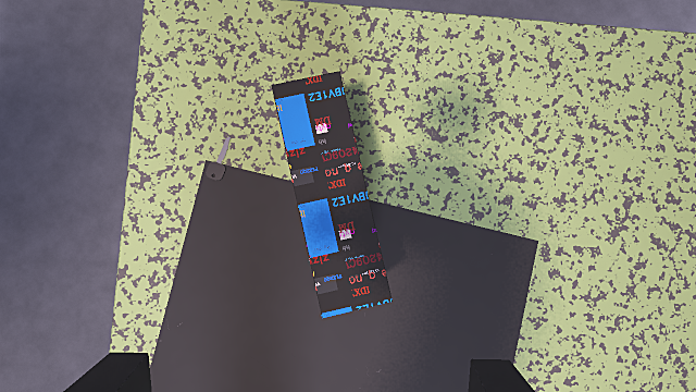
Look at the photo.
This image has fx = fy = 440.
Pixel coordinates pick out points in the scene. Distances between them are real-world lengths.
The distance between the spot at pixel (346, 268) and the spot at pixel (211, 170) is 8.5 inches.
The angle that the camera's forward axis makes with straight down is 5°.
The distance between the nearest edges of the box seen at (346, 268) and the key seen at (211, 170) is 2.5 inches.
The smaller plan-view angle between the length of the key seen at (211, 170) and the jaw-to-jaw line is 70°.
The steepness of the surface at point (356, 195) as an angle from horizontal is 0°.
